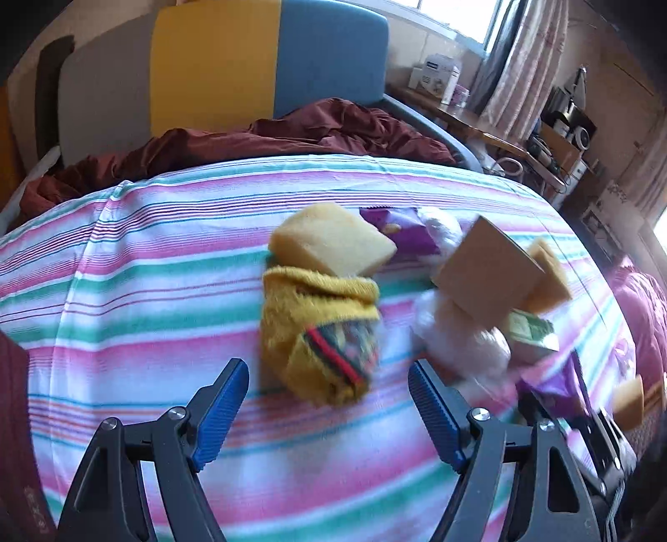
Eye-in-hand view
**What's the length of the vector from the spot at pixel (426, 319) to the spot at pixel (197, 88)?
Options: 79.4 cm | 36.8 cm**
79.4 cm

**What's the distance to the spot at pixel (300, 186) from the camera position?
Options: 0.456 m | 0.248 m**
0.248 m

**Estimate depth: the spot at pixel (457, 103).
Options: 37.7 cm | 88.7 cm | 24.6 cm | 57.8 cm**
88.7 cm

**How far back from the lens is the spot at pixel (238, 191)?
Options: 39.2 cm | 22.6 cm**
22.6 cm

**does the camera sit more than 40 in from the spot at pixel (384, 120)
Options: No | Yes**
No

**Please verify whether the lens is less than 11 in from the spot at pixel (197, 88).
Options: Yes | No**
No

